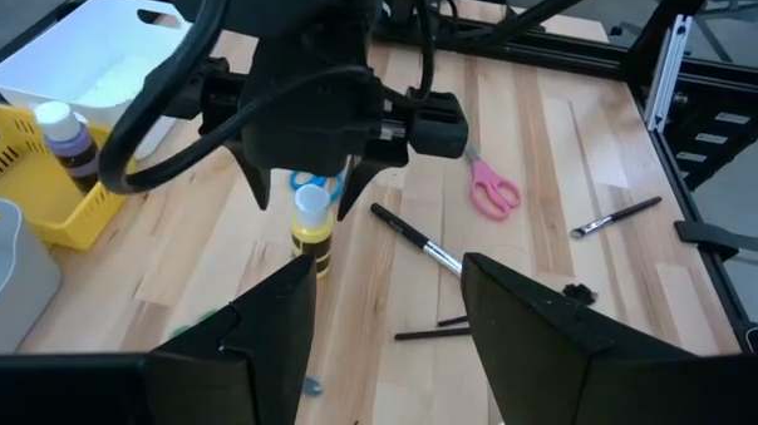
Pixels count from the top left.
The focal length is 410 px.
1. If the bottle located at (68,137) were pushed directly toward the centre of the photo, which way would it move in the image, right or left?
Right
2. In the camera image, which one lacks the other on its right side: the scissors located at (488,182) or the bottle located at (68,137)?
The scissors
